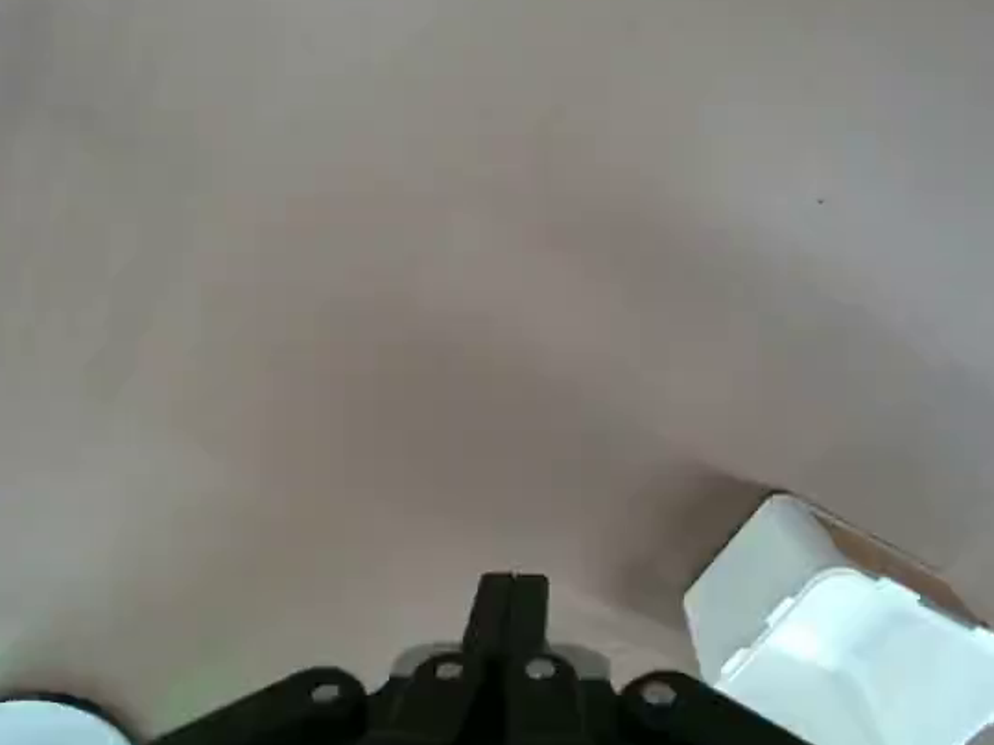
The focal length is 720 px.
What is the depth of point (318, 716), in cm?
10.0
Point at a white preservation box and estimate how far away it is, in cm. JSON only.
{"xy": [828, 648], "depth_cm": 62.8}
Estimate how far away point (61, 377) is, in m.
0.476
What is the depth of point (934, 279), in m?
0.498
